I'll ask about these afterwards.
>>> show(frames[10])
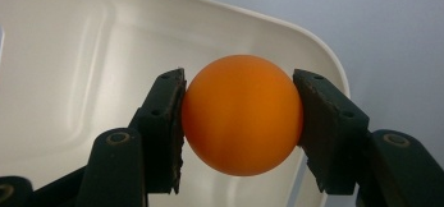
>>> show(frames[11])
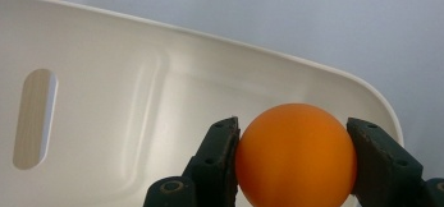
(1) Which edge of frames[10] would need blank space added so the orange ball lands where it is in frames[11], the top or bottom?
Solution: Top.
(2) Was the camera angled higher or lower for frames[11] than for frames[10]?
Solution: Higher.
